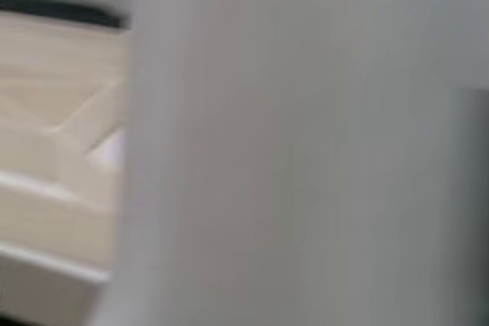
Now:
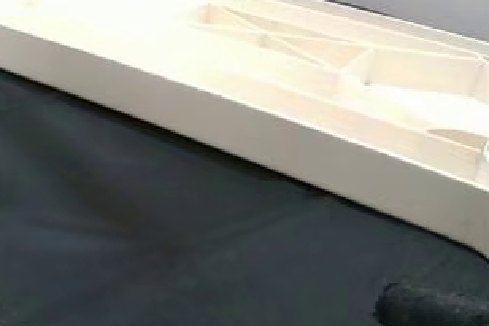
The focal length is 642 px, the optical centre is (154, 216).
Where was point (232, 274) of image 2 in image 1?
out of view
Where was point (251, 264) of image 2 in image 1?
out of view
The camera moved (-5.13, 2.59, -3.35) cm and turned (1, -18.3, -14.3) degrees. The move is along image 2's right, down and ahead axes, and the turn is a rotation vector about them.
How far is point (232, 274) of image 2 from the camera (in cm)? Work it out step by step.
In image 1: out of view, so can't triangulate
Depth: about 30.0 cm
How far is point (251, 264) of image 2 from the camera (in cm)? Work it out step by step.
In image 1: out of view, so can't triangulate
Depth: about 30.9 cm
